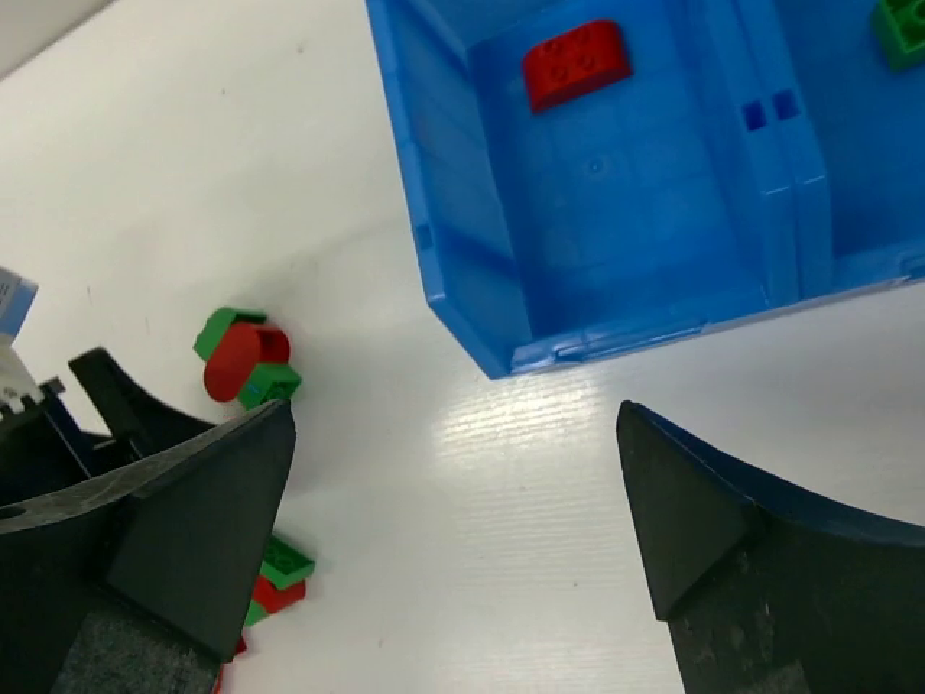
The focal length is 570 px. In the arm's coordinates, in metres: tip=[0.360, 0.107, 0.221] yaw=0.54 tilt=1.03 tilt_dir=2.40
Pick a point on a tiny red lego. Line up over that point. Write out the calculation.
Tiny red lego: at (586, 58)
Going straight down, the gripper lands at: (612, 406)
Offset right in the picture ≈ -0.007 m
Offset up in the picture ≈ 0.202 m
Picture right, in the arm's axes = (cos(yaw), sin(yaw)) = (cos(0.54), sin(0.54)) = (0.858, 0.514)
Picture up, in the arm's axes = (-sin(yaw), cos(yaw)) = (-0.514, 0.858)
Move = offset right × picture right + offset up × picture up = -0.007 × (0.858, 0.514) + 0.202 × (-0.514, 0.858) = (-0.110, 0.170) m
Target = tip + move = (0.360, 0.107) + (-0.110, 0.170) = (0.250, 0.277) m
Distance to move = √((-0.110)² + 0.170²) = 0.202 m
Lined up before moving (within 0.02 m)? 0.202 ≥ 0.02, so no
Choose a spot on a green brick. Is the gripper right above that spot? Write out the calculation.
Green brick: at (284, 567)
Going straight down, the gripper lands at: (612, 406)
Offset right in the picture ≈ -0.221 m
Offset up in the picture ≈ -0.114 m
Picture right, in the arm's axes = (cos(yaw), sin(yaw)) = (cos(0.54), sin(0.54)) = (0.858, 0.514)
Picture up, in the arm's axes = (-sin(yaw), cos(yaw)) = (-0.514, 0.858)
Move = offset right × picture right + offset up × picture up = -0.221 × (0.858, 0.514) + (-0.114) × (-0.514, 0.858) = (-0.131, -0.211) m
Target = tip + move = (0.360, 0.107) + (-0.131, -0.211) = (0.229, -0.104) m
Distance to move = √((-0.131)² + (-0.211)²) = 0.248 m
Lined up (within 0.02 m)? 0.248 ≥ 0.02, so no
